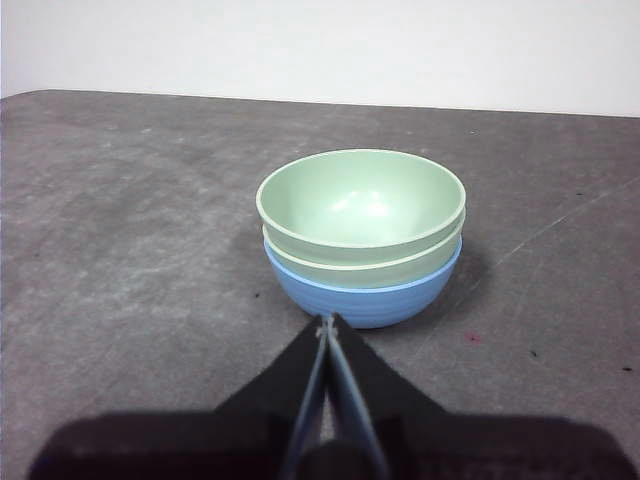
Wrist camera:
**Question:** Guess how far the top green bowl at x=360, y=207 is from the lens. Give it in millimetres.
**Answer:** Looks like 369 mm.

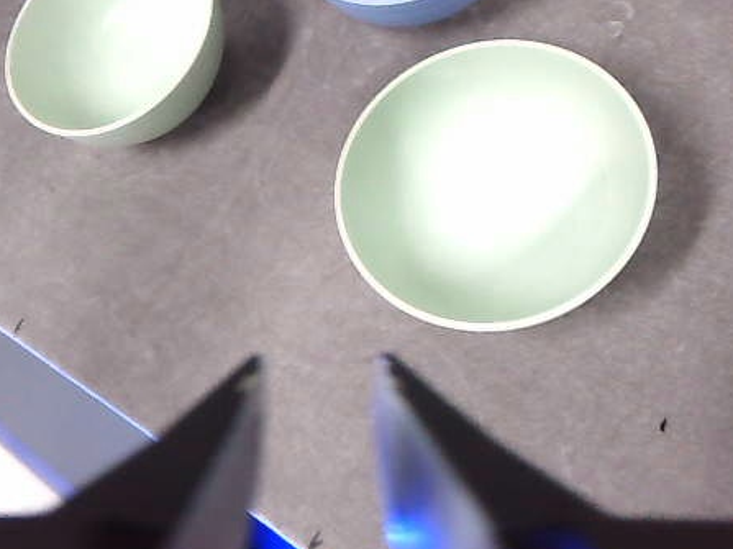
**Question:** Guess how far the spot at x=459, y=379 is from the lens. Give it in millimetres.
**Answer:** Looks like 358 mm.

